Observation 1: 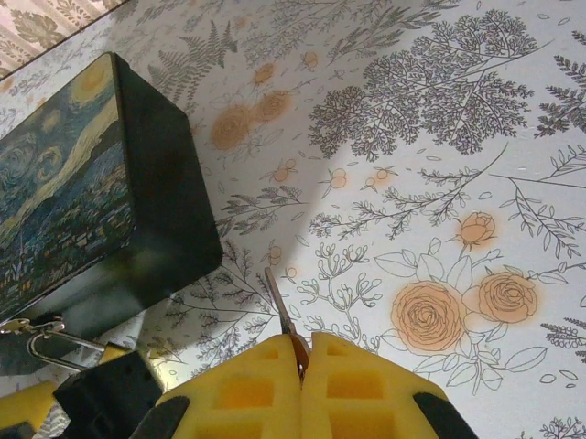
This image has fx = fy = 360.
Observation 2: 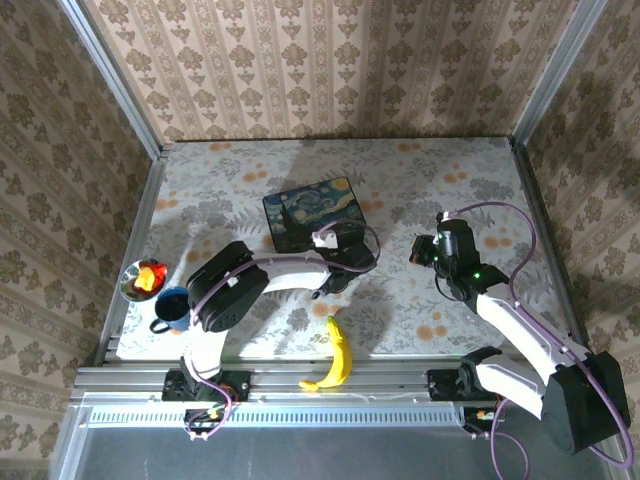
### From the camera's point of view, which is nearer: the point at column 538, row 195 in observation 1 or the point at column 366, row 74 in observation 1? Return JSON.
{"estimate": "point at column 538, row 195 in observation 1"}

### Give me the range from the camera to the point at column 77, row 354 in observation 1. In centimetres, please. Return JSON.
{"estimate_cm": 30.6}

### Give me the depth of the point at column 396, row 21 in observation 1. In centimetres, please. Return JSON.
{"estimate_cm": 27.2}

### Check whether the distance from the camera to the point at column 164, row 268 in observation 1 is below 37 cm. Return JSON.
{"estimate": true}

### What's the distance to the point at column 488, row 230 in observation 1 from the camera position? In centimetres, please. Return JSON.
{"estimate_cm": 19.8}

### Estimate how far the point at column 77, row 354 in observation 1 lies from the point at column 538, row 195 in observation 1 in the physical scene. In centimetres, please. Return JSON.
{"estimate_cm": 36.5}

